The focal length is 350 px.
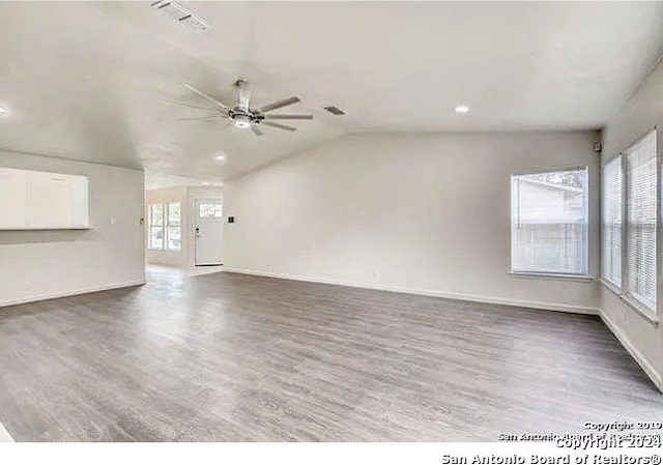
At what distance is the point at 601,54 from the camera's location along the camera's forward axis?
257 cm

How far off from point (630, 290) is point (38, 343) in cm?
610

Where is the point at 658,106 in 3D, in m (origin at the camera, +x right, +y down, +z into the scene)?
(2.56, -0.99, 2.75)

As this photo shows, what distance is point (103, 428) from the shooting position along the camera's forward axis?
2143 millimetres

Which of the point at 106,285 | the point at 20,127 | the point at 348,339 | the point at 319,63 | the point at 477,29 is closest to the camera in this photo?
the point at 477,29

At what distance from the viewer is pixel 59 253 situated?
5973mm

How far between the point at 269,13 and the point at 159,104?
2.48 m

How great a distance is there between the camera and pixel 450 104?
400 centimetres

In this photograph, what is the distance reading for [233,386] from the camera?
2.68m

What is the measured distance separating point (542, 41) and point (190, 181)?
28.9 ft

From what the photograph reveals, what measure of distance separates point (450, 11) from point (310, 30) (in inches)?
38.9

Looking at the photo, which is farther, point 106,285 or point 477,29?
point 106,285

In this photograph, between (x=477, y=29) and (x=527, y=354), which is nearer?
(x=477, y=29)

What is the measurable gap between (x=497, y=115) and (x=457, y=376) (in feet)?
10.3

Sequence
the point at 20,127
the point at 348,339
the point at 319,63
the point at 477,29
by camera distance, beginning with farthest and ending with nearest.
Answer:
the point at 20,127 → the point at 348,339 → the point at 319,63 → the point at 477,29

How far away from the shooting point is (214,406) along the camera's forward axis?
2393 mm

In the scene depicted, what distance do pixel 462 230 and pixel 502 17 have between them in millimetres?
3839

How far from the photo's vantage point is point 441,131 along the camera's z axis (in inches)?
216

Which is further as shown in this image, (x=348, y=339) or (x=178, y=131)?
(x=178, y=131)

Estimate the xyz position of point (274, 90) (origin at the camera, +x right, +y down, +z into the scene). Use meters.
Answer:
(-0.66, -1.63, 4.04)

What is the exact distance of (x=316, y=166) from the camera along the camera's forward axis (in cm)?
732

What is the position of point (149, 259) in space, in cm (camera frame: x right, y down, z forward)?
(-576, 85, 1112)

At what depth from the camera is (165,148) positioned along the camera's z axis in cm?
595
